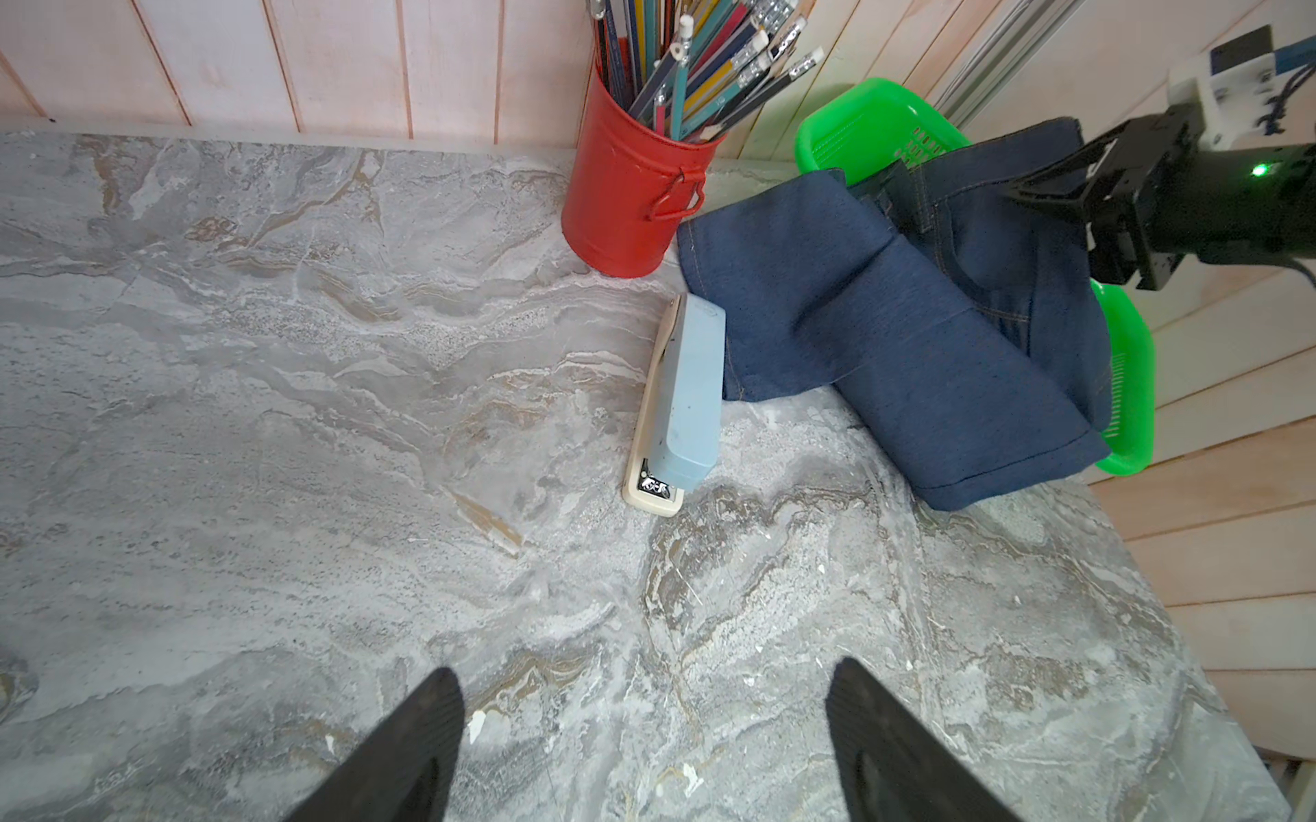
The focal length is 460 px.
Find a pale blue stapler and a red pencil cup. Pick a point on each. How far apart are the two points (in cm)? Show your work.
Pale blue stapler: pixel (677, 405), depth ≈ 26.5 cm
Red pencil cup: pixel (628, 185), depth ≈ 29.2 cm
Difference in the image plane ≈ 13.5 cm
Depth difference = 29.2 - 26.5 = 2.7 cm
Distance = sqrt(difference in the image plane^2 + depth difference^2) = sqrt(13.5^2 + 2.7^2) = 13.8 cm
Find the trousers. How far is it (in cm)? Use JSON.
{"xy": [891, 341], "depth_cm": 32.3}
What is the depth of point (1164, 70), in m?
0.430
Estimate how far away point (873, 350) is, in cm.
32.4
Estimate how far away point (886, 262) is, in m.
0.326
